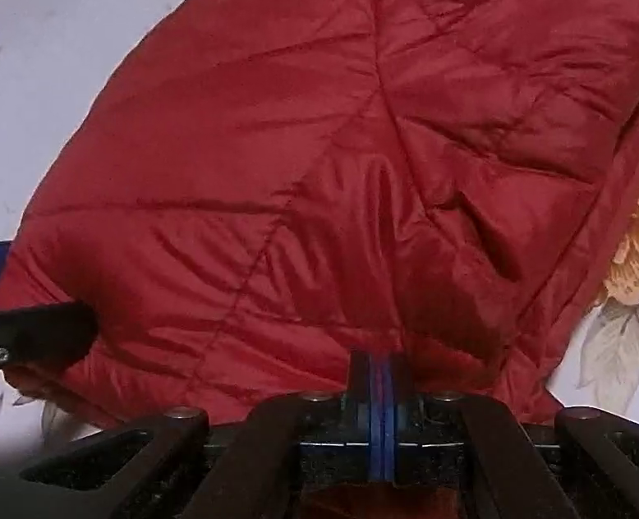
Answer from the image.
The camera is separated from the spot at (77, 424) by twenty centimetres.
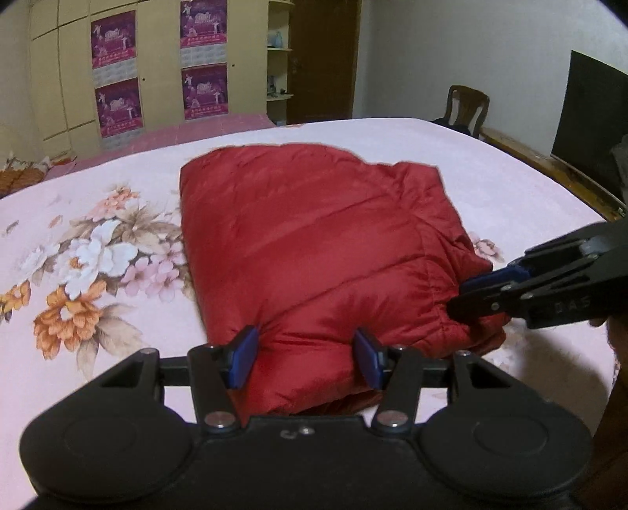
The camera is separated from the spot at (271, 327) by fourteen centimetres.
